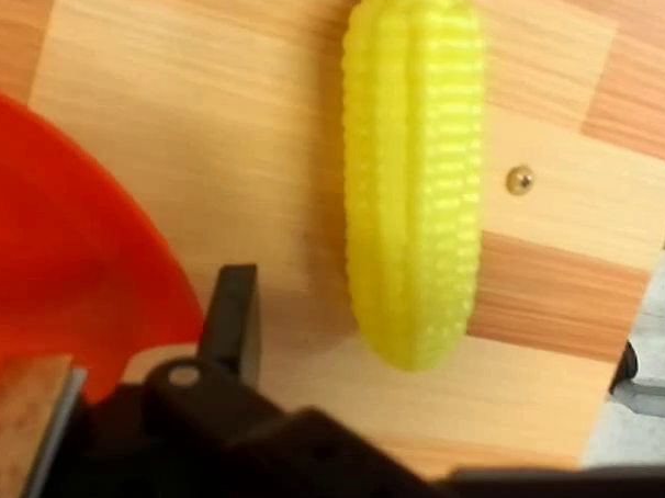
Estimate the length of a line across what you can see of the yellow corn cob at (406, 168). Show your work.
Real size ≈ 3.0 cm
Edges: (345, 168), (480, 168)
Size in the image = 480 − 345 = 135 px
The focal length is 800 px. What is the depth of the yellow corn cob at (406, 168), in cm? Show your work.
Depth = focal length × real size ÷ size in the image = 800 × 3.0 ÷ 135 = 17.8 cm
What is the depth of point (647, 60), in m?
0.21
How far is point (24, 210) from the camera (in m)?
0.17
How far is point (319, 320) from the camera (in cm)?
20.5
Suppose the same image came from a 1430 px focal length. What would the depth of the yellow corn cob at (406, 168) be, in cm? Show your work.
Depth = focal length × real size ÷ size in the image = 1430 × 3.0 ÷ 135 = 31.8 cm
